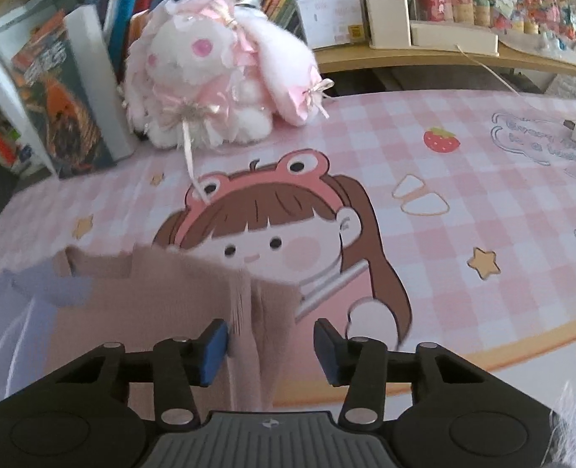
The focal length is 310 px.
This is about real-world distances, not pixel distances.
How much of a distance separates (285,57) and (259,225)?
16.6 centimetres

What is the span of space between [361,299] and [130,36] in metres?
0.444

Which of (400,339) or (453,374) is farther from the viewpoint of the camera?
(400,339)

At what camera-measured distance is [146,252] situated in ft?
0.783

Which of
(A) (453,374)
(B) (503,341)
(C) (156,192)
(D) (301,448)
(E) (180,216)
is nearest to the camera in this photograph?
(D) (301,448)

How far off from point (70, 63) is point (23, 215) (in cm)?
28.5

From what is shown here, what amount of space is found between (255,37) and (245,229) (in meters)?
0.182

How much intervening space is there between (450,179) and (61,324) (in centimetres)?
34.7

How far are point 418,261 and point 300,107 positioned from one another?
18.7cm

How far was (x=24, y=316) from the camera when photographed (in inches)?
8.62

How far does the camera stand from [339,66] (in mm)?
343

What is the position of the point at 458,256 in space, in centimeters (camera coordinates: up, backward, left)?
(-1.4, -19.8, -12.1)

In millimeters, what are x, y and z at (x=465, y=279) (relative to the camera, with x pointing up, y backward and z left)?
(-29, -187, -120)

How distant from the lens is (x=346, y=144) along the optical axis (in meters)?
0.294

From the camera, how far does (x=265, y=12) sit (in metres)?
0.336

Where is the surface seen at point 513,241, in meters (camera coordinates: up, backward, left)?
(-0.003, -0.193, -0.171)

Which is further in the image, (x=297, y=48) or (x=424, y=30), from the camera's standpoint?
(x=424, y=30)

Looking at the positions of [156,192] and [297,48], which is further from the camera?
[156,192]

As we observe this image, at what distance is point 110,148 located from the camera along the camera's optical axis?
1.127 ft

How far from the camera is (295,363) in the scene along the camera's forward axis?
17.9cm

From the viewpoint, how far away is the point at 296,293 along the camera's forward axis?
0.199 metres

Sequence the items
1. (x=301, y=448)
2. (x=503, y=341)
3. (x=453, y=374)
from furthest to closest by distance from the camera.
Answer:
(x=503, y=341)
(x=453, y=374)
(x=301, y=448)

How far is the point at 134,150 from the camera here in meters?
0.380
